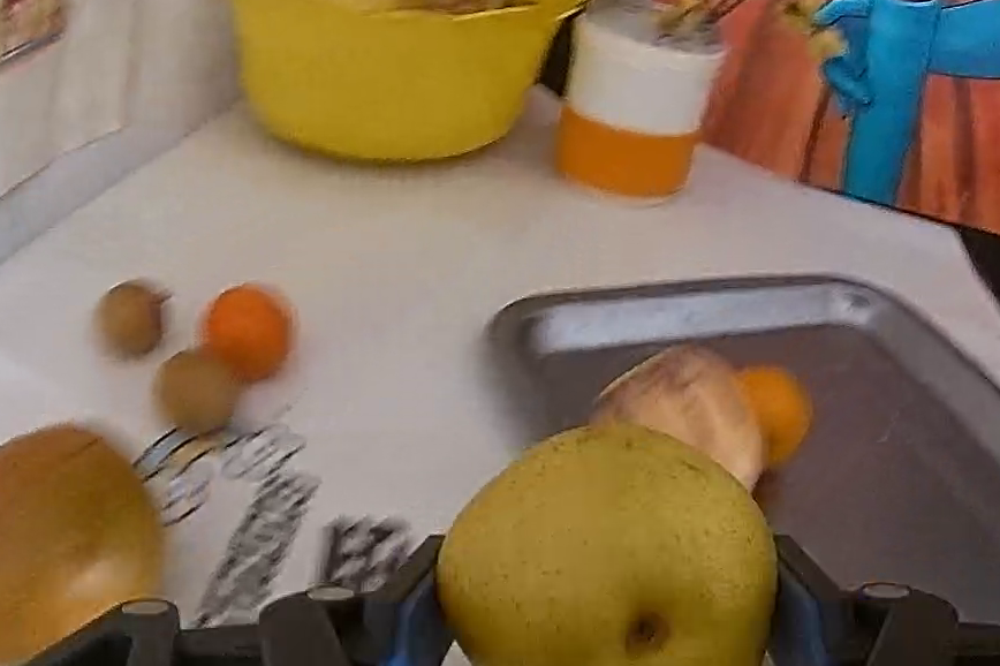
Operator: With x increasing rightward, is the step dx from the metal tray at column 923, row 477 to the image centre positive?
a: yes
b: no
Robot: b
Operator: If the photo is trimmed a little at a time from the bottom, which of the yellow pear at column 610, row 582 or the white-and-orange cup at column 635, row 103 gets cut off first?
a: the yellow pear
b: the white-and-orange cup
Robot: a
